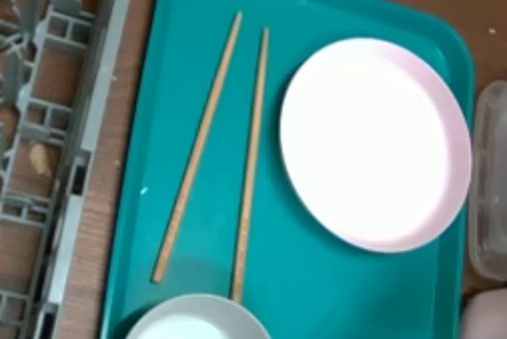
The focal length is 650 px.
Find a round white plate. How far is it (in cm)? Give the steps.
Location: (375, 149)
Opposite edges: (375, 41), (375, 249)
Size in pixels = 249 − 41 = 208 px
Physical size ≈ 18.2 cm
Distance = focal length × physical size ÷ size in pixels = 650 × 18.2 ÷ 208 = 56.9 cm
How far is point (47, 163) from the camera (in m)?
0.48
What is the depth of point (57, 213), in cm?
45.0
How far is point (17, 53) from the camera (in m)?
0.41
